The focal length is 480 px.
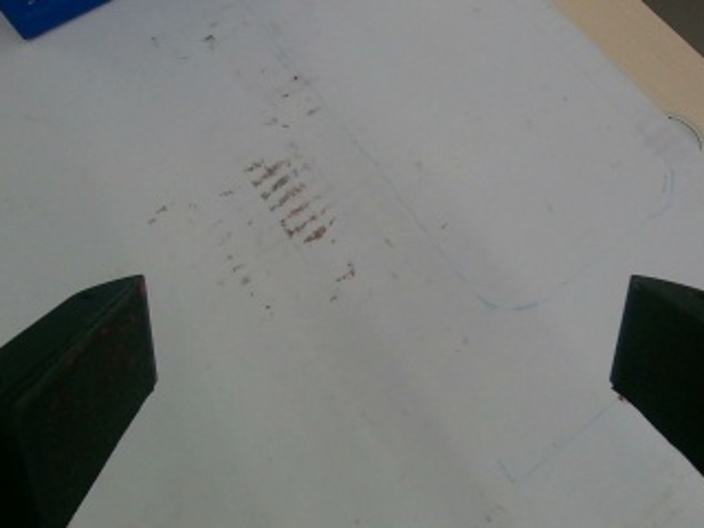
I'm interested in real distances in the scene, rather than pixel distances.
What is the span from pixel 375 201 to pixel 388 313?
77 mm

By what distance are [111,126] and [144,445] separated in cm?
21.9

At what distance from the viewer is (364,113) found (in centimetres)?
34.6

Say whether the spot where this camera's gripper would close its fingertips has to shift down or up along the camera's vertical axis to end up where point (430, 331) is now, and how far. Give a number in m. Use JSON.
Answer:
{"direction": "down", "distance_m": 0.033}

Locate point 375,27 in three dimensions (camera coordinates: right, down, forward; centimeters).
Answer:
(1.8, -18.4, 37.0)

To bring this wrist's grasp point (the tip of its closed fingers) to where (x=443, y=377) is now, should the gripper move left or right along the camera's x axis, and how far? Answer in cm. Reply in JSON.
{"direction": "right", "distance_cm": 5.0}

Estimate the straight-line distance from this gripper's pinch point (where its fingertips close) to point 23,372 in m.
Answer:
0.071

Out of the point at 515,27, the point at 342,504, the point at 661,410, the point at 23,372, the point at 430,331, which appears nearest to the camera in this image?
the point at 23,372

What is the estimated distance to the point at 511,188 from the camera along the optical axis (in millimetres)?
333

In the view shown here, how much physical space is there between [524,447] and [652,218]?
0.180 metres

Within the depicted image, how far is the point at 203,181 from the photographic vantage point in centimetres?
32.3

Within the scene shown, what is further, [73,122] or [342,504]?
[73,122]

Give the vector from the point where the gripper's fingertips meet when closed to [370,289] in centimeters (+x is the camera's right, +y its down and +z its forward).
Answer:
(0.7, 0.8, 19.4)

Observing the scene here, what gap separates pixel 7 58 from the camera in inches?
13.61

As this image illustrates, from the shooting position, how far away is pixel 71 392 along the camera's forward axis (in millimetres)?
65

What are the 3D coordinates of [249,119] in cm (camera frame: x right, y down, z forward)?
(-7.4, -10.3, 34.0)

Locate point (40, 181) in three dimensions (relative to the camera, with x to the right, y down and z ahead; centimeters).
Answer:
(-21.3, -5.7, 31.7)

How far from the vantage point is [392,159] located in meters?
0.335

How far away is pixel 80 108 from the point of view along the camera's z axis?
33.6 cm

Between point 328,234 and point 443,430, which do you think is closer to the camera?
point 443,430

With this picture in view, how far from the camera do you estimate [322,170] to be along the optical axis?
0.330 metres

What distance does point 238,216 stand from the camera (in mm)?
317

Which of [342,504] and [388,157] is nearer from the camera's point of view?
[342,504]

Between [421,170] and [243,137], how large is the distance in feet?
0.418

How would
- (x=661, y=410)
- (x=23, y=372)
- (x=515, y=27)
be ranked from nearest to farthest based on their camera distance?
(x=23, y=372) → (x=661, y=410) → (x=515, y=27)

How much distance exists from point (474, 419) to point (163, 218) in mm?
234

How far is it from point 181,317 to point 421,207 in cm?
17.2
